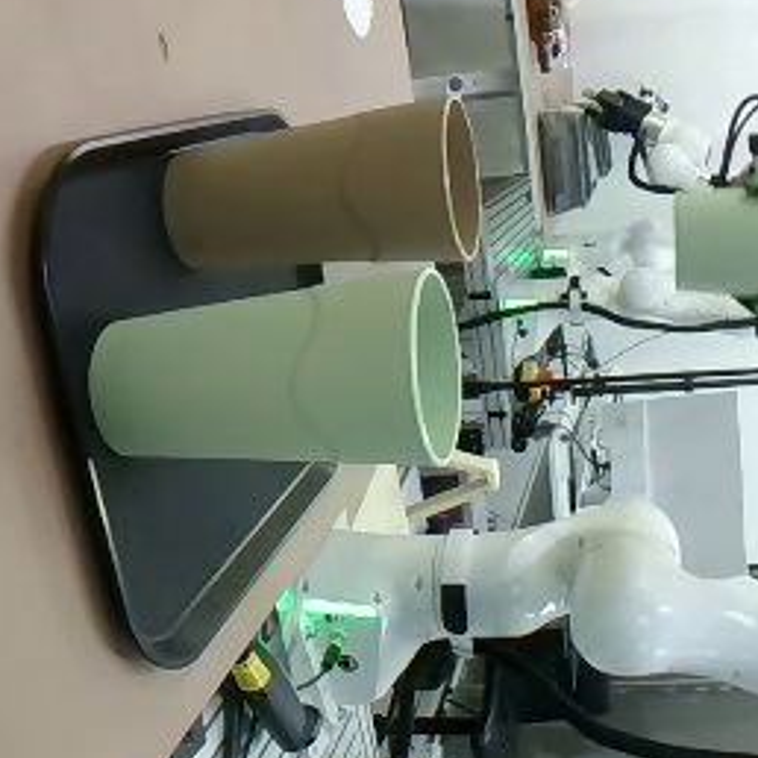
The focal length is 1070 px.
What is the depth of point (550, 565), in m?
1.053
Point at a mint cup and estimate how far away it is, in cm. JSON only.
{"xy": [342, 368], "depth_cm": 41.6}
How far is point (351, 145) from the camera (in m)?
0.482
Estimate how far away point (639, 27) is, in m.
3.038
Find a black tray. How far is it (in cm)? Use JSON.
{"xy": [186, 530], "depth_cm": 59.6}
